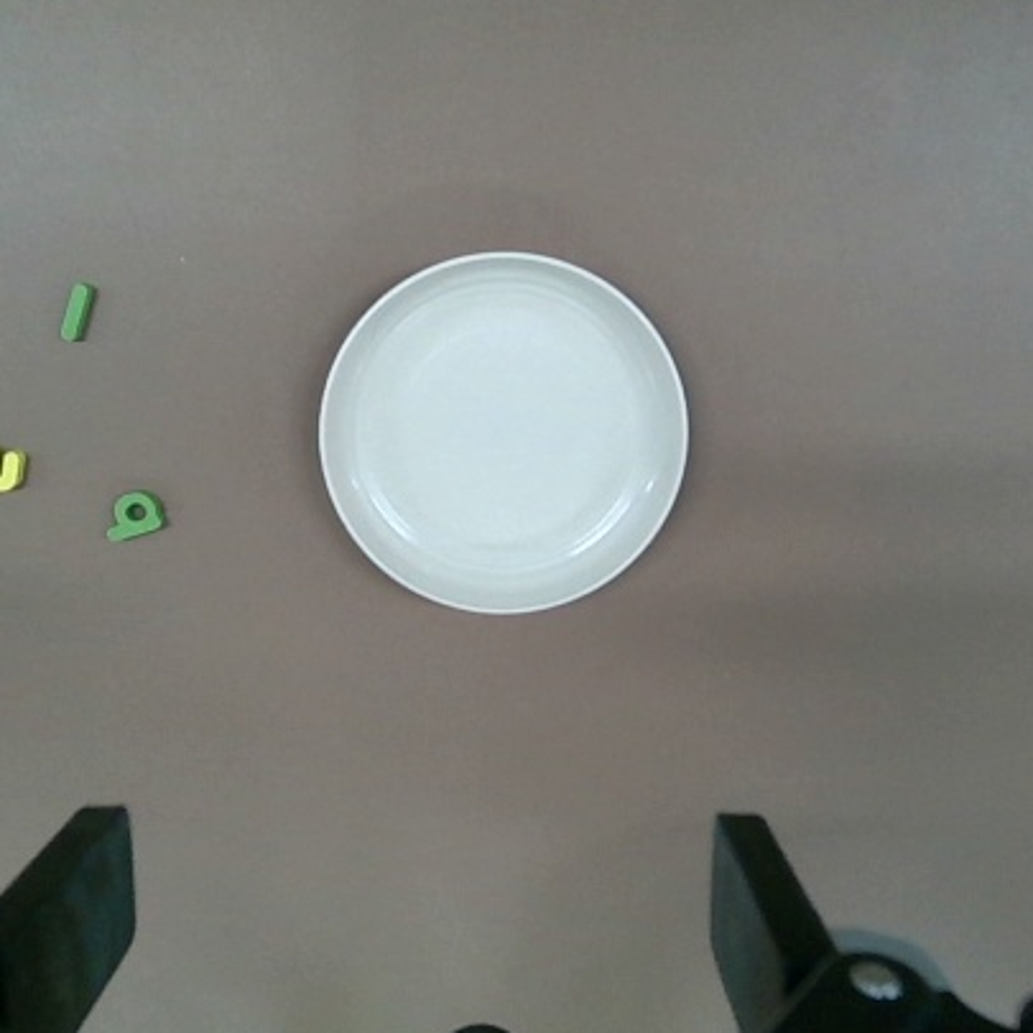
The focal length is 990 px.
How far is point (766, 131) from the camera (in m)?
0.52
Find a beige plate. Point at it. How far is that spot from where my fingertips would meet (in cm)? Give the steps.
Where the fingertips would meet: pixel (431, 835), depth ≈ 16.4 cm
Beige plate: pixel (503, 434), depth ≈ 55.2 cm
Forward = object depth - fingertip depth = 55.2 - 16.4 = 38.8 cm
Right of the fingertips ≈ 1.5 cm
Down from the fingertips ≈ -8.3 cm
Straight-line distance = √(forward² + right² + down²) = √(38.8² + 1.5² + (-8.3)²) = 39.7 cm
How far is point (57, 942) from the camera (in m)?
0.12
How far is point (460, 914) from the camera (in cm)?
62.4
